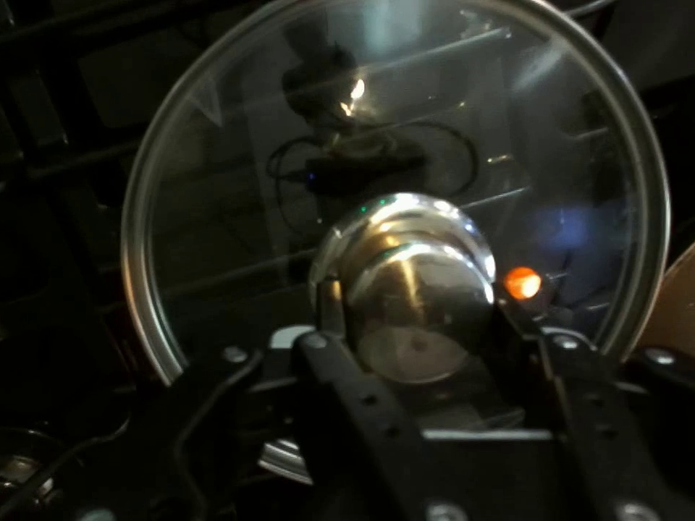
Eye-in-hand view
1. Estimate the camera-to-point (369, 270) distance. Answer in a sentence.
Point (369, 270) appears at a camera distance of 14.8 cm.
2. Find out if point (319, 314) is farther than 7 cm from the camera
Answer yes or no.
yes
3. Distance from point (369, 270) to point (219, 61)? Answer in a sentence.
The distance of point (219, 61) from point (369, 270) is about 8.0 cm.
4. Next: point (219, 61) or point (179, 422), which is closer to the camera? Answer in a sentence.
Between point (219, 61) and point (179, 422), the lens is nearest to point (179, 422).
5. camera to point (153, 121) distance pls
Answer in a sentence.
The camera is separated from point (153, 121) by 16.3 cm.
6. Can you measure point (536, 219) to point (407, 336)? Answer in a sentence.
A string stretched from point (536, 219) to point (407, 336) would measure 8.5 cm.
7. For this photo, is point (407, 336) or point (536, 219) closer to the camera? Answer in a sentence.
Measured from the camera, the closer of point (407, 336) and point (536, 219) is point (407, 336).
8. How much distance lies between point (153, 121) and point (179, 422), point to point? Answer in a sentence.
Going straight from point (153, 121) to point (179, 422) covers 10.5 cm.
